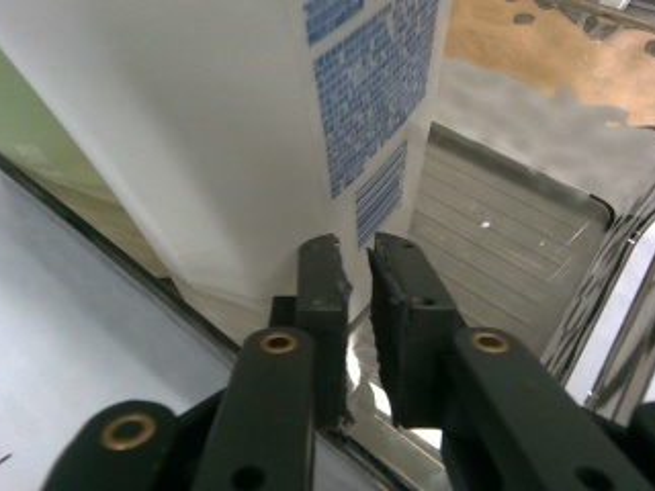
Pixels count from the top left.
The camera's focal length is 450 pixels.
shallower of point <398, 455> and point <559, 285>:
Point <398, 455>.
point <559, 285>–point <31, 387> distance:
0.208 m.
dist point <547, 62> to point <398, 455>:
0.150 m.
